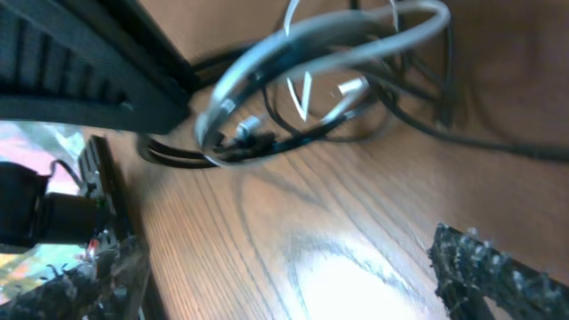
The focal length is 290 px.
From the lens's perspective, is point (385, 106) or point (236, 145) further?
point (385, 106)

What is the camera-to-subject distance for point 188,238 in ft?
1.00

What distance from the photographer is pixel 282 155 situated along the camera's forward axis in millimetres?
257

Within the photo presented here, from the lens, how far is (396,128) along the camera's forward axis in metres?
0.20

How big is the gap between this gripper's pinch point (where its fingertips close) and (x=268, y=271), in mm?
150

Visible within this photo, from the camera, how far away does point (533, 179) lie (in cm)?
14.9

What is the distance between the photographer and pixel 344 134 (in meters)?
0.23

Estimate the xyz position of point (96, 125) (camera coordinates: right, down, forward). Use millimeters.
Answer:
(-56, -10, 87)

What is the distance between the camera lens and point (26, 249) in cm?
31.7

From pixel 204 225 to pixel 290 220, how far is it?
0.11 m

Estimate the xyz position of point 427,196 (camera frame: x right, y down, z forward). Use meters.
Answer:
(0.090, 0.023, 0.177)

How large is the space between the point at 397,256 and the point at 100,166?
1.465 feet

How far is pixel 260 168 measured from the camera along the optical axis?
269mm

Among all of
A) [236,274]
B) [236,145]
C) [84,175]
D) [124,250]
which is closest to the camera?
[124,250]

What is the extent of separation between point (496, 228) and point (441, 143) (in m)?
0.06

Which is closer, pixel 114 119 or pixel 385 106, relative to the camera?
pixel 114 119

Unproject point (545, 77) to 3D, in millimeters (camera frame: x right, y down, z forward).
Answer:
(145, -45, 157)

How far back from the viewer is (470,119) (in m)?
0.17

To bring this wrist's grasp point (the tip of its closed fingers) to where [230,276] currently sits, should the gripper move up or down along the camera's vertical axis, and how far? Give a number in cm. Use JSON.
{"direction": "down", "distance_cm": 7.0}

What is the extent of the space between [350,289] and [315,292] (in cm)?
2.8

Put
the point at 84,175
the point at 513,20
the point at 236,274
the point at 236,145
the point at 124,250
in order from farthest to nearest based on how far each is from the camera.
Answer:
the point at 84,175 > the point at 236,274 > the point at 513,20 > the point at 236,145 > the point at 124,250

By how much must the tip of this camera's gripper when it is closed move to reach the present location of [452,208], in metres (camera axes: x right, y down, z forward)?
(0.100, -0.006, 0.073)

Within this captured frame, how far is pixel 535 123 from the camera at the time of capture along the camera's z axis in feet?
0.51

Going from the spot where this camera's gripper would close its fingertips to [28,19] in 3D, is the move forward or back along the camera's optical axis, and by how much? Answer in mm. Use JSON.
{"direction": "back", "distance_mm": 31}

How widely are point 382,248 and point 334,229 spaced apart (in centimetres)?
3.6

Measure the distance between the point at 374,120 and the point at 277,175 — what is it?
3.68 inches

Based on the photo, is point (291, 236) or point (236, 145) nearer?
point (236, 145)
